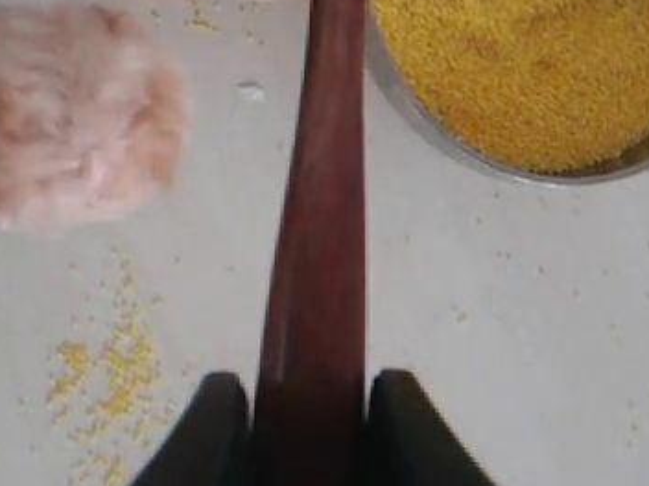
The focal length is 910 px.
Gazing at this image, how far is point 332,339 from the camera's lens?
106mm

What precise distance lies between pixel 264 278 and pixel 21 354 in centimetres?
8.6

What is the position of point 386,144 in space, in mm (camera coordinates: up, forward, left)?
(37, 338, -23)

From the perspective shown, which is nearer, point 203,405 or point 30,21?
point 203,405

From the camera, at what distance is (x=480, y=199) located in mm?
348

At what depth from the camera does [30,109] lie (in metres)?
0.15

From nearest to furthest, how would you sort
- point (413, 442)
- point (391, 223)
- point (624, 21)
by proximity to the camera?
point (413, 442) → point (624, 21) → point (391, 223)

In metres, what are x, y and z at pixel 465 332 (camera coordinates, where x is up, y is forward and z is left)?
(-0.034, 0.348, -0.053)

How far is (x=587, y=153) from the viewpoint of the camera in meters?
0.31

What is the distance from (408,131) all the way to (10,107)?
0.690ft

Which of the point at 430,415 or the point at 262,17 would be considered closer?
the point at 430,415

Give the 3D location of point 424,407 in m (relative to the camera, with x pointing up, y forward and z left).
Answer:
(-0.019, 0.108, -0.012)

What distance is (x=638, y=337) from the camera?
1.201 ft

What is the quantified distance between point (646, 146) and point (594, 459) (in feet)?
0.43

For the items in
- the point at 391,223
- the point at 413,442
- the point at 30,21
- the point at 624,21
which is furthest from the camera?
the point at 391,223

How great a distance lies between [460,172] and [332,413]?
9.85 inches

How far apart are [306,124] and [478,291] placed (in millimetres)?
248

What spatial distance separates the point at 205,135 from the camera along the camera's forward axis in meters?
0.32

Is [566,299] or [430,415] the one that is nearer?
[430,415]

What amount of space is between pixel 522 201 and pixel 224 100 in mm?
122

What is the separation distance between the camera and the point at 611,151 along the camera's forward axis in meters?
0.31

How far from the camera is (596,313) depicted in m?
0.36

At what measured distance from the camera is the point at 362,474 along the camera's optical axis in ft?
0.35
